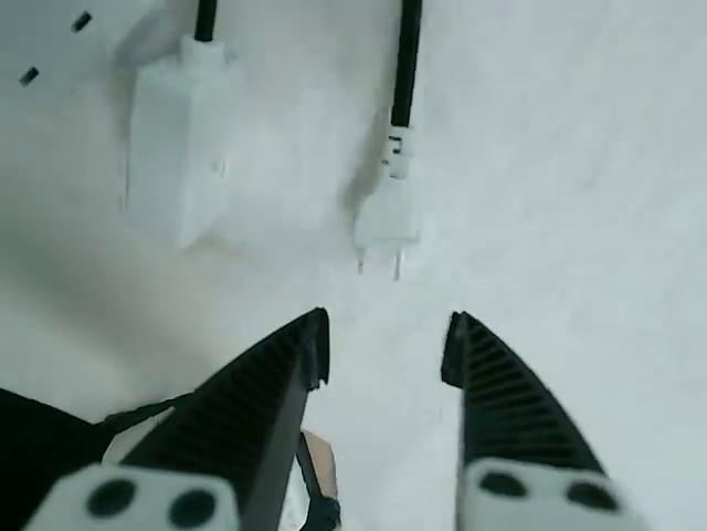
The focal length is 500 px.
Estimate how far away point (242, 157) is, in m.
0.16
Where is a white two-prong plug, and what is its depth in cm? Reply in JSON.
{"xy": [389, 216], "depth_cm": 16.5}
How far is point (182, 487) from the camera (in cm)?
7.2
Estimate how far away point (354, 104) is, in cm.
14.5
